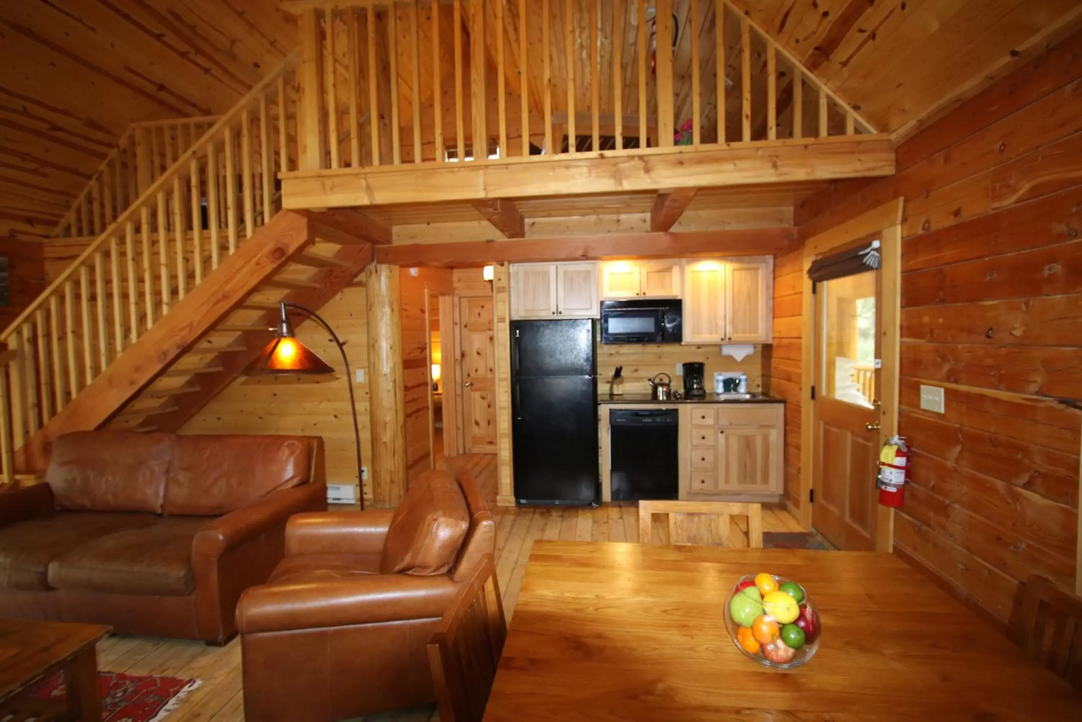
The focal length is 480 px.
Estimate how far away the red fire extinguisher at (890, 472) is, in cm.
239.3
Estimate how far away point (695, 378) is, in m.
4.328
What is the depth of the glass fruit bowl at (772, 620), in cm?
107.8
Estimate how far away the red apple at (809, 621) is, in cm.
108.0
